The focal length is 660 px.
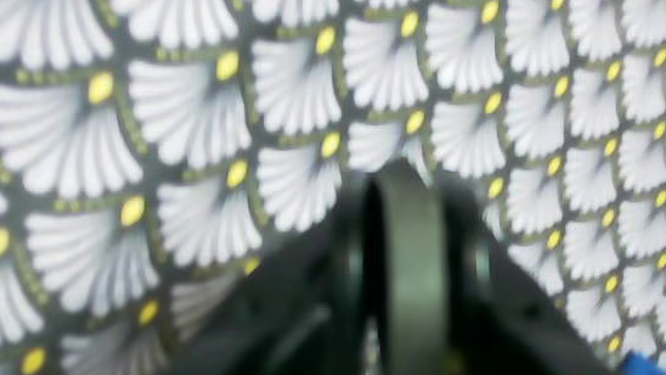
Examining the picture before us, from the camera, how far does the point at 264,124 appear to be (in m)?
0.167

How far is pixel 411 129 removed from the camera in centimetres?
19.0

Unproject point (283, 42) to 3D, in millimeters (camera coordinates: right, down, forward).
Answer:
(-11, -35, 165)

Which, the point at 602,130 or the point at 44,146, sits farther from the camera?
the point at 602,130

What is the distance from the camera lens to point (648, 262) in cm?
25.4

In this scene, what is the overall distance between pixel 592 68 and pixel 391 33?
8.0 cm

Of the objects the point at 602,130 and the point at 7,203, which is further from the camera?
the point at 602,130

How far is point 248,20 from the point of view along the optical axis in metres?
0.161

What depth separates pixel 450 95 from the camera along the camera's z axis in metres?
0.194

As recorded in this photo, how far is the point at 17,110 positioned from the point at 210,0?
0.047 m

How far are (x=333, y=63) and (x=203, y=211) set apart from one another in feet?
0.163

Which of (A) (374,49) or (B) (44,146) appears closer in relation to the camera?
(B) (44,146)

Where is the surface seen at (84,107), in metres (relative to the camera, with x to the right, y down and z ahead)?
(-0.052, -0.016, 0.149)

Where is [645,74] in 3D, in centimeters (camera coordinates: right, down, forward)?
(11.2, -4.0, 23.2)

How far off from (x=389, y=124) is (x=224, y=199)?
0.051 metres

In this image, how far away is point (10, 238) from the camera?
146mm

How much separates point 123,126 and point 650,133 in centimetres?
18.7

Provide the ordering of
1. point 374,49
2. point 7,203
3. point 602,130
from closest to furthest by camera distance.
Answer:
point 7,203
point 374,49
point 602,130

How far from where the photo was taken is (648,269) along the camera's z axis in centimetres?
25.5

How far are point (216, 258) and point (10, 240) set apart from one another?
0.046m

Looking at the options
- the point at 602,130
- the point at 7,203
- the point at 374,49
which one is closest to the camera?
the point at 7,203

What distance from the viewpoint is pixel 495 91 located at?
0.659 feet

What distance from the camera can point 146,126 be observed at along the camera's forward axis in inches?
6.08
